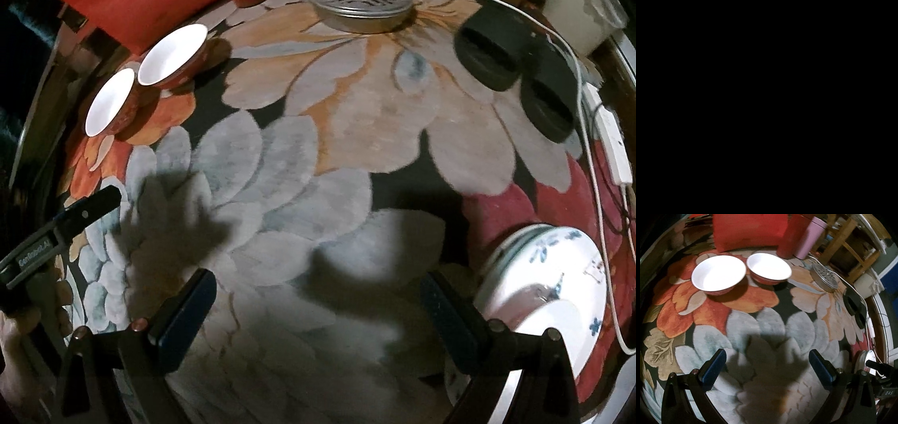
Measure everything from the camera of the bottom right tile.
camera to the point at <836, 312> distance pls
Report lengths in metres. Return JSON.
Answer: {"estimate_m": 0.296}
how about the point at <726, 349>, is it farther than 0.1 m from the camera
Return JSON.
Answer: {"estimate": true}
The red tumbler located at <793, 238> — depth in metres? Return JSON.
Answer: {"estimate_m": 0.240}
